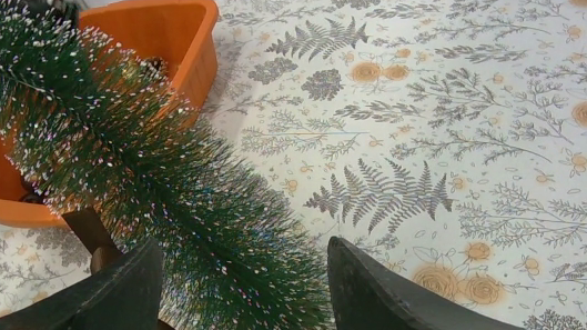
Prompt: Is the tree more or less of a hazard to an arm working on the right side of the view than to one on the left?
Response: less

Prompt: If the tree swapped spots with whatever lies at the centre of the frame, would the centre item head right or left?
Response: left

